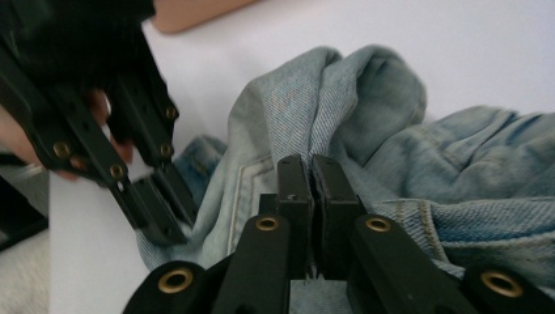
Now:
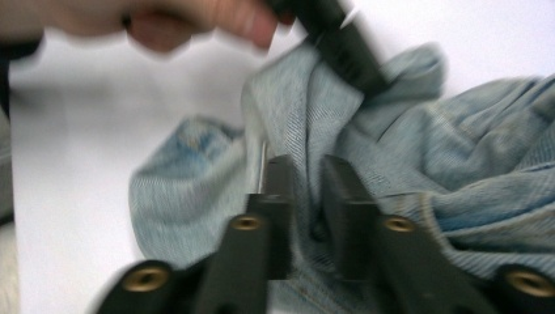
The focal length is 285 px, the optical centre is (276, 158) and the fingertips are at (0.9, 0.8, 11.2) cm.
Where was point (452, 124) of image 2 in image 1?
[437, 150]
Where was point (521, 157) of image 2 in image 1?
[514, 192]
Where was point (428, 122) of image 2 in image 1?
[414, 146]
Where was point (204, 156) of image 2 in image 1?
[207, 179]
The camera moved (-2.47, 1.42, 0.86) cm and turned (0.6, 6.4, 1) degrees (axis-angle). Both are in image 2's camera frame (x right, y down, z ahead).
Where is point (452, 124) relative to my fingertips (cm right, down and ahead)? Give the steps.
Same point in image 1: (437, 150)
Lens distortion: small
With the camera's turn undone = (437, 150) rotated by (-0.6, -6.4, -1) degrees = (397, 151)
Parallax in x = 397 - 452 = -55 px
Pixels from centre = 397 - 276 = 121 px
Depth = (focal length * move right - pixels from centre * move ahead) / parallax = (285 * (-2.47) - 121 * 0.86) / (-55) = (-703.95 - 104.06) / (-55) = -808.01 / (-55) = 14.7 cm
Right of the camera = (x - centre x) * depth / focal length = (452 - 276) * 14.7 / 285 = 9.1 cm
Down from the camera = (y - centre y) * depth / focal length = (124 - 158) * 14.7 / 285 = -1.8 cm
Offset = (right, down, depth) - fingertips = (9.1, -1.8, 14.7) - (0.9, 0.8, 11.2) = (8.2, -2.6, 3.5) cm
Between the fingers? no
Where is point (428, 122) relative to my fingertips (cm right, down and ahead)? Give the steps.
Same point in image 1: (414, 146)
Lens distortion: small
With the camera's turn undone = (414, 146) rotated by (-0.6, -6.4, -1) degrees = (376, 147)
Parallax in x = 376 - 428 = -52 px
Pixels from centre = 376 - 276 = 100 px
Depth = (focal length * move right - pixels from centre * move ahead) / parallax = (285 * (-2.47) - 100 * 0.86) / (-52) = (-703.95 - 86) / (-52) = -789.95 / (-52) = 15.2 cm
Right of the camera = (x - centre x) * depth / focal length = (428 - 276) * 15.2 / 285 = 8.1 cm
Down from the camera = (y - centre y) * depth / focal length = (122 - 158) * 15.2 / 285 = -1.9 cm
Offset = (right, down, depth) - fingertips = (8.1, -1.9, 15.2) - (0.9, 0.8, 11.2) = (7.2, -2.7, 4.0) cm
Between the fingers? no
